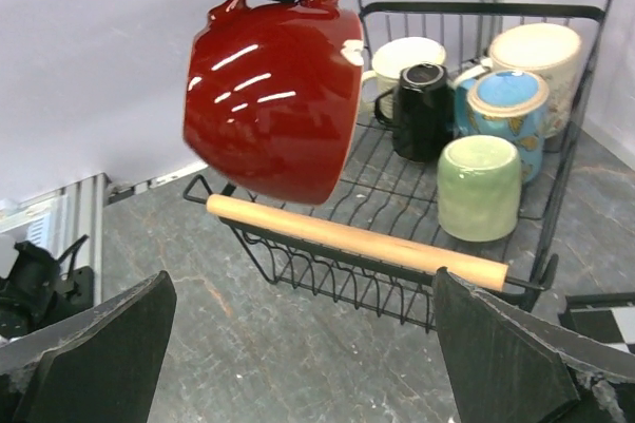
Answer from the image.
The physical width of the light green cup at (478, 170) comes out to 8.2 cm.
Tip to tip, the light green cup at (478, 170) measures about 11.6 cm.
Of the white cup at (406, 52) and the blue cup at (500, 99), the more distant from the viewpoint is the white cup.
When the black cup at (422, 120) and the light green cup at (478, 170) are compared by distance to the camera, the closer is the light green cup.
